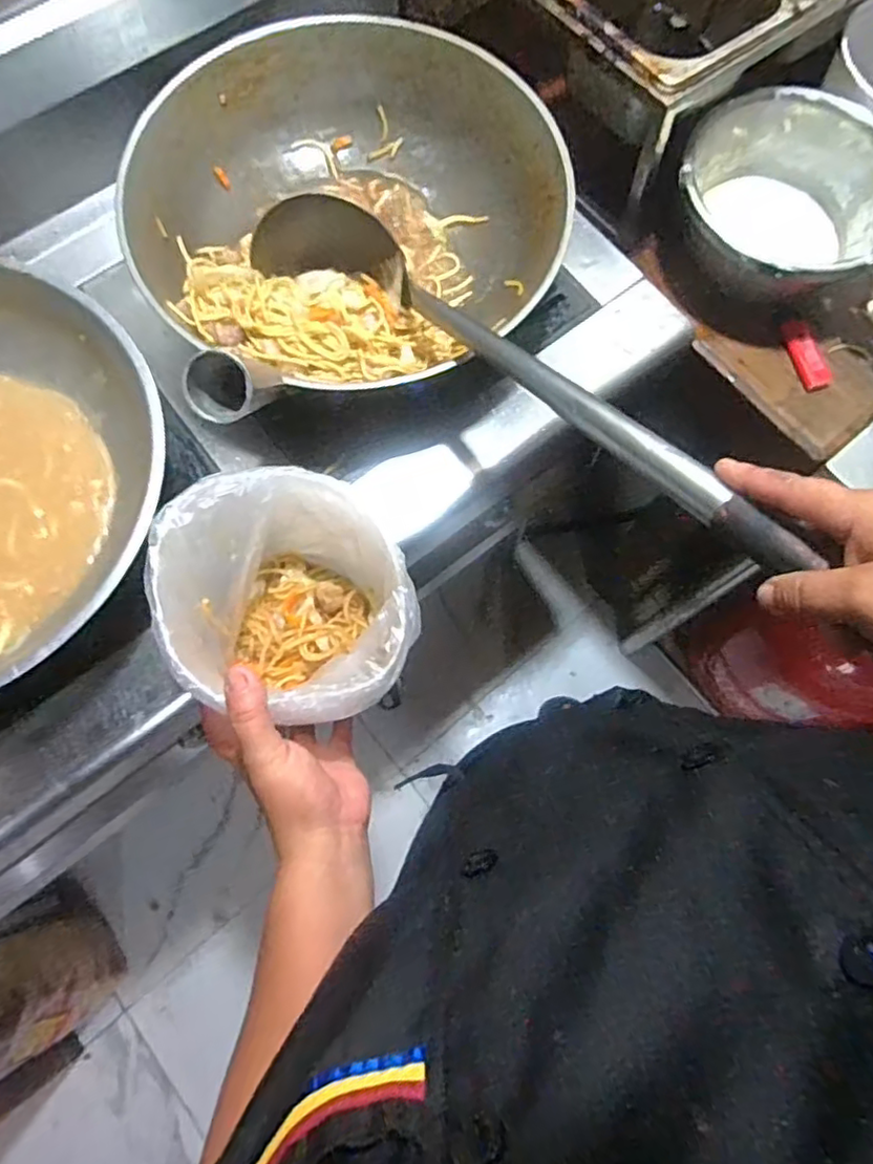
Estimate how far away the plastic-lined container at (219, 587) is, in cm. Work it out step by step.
Endpoints: (145, 592), (417, 594)
Actual size ≈ 17.4 cm
Size in the image = √((417 - 145)² + (594 - 592)²) = 272 px
Focal length ≈ 660 px
Distance from the camera = focal length · actual size / size in the image = 660 · 17.4 / 272 = 42.2 cm
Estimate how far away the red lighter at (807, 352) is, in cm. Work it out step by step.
Endpoints: (790, 321), (822, 390)
Actual size ≈ 6.7 cm
Size in the image = √((822 - 790)² + (390 - 321)²) = 76 px
Distance from the camera = focal length · actual size / size in the image = 660 · 6.7 / 76 = 58.2 cm
